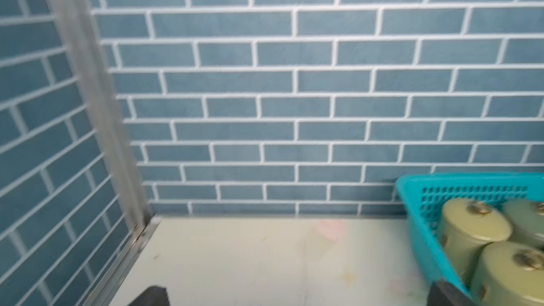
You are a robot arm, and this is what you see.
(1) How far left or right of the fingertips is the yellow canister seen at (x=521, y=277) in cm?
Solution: 23.9 centimetres right
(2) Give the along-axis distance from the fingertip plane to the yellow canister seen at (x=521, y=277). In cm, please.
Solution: roughly 13.2 centimetres
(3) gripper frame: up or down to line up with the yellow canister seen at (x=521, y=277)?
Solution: down
